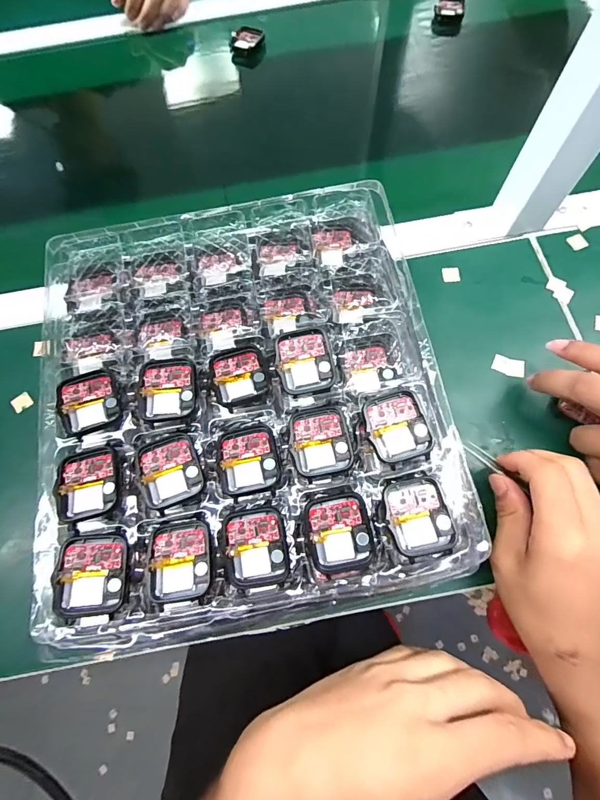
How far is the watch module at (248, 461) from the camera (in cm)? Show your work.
Opposite edges: (248, 427), (248, 493)
Actual span ≈ 4.2 cm
Apparent span = 493 - 427 = 66 px
Focal length ≈ 390 px
Depth = focal length * actual span / apparent span = 390 * 4.2 / 66 = 24.8 cm
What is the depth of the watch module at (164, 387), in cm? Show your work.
Opposite edges: (167, 360), (167, 421)
Actual span ≈ 4.1 cm
Apparent span = 421 - 360 = 61 px
Depth = focal length * actual span / apparent span = 390 * 4.1 / 61 = 26.2 cm
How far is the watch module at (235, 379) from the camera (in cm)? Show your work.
Opposite edges: (210, 387), (268, 371)
Actual span ≈ 4.1 cm
Apparent span = sqrt((268 - 210)^2 + (387 - 371)^2) = 60 px
Depth = focal length * actual span / apparent span = 390 * 4.1 / 60 = 26.6 cm
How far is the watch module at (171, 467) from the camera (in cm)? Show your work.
Opposite edges: (159, 441), (179, 502)
Actual span ≈ 4.0 cm
Apparent span = sqrt((179 - 159)^2 + (502 - 441)^2) = 64 px
Depth = focal length * actual span / apparent span = 390 * 4.0 / 64 = 24.4 cm
